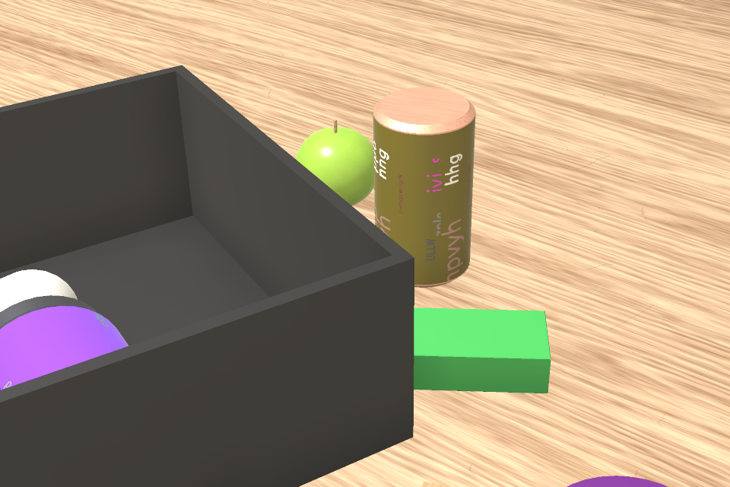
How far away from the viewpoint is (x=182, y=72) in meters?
0.755

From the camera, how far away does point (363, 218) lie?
0.581m

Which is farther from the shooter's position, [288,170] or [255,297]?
[255,297]

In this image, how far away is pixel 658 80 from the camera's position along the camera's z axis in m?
1.024

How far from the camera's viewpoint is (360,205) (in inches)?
32.83

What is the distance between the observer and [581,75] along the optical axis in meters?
1.036

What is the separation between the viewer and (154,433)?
51.0cm

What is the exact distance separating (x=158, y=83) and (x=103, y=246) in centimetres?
12.6

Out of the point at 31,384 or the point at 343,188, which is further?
the point at 343,188

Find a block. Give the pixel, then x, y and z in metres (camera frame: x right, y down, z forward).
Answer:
(481, 350), at (0.068, 0.063, 0.633)

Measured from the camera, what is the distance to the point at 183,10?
47.71 inches

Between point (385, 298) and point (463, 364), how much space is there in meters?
0.105

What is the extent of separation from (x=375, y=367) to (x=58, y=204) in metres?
0.303

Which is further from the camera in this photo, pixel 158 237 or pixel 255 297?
pixel 158 237

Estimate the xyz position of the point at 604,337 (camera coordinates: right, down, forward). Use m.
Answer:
(0.151, 0.059, 0.685)

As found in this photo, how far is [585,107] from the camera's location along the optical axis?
38.39 inches

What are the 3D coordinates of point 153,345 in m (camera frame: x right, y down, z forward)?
(-0.096, 0.046, 0.489)

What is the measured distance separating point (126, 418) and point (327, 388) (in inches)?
4.26
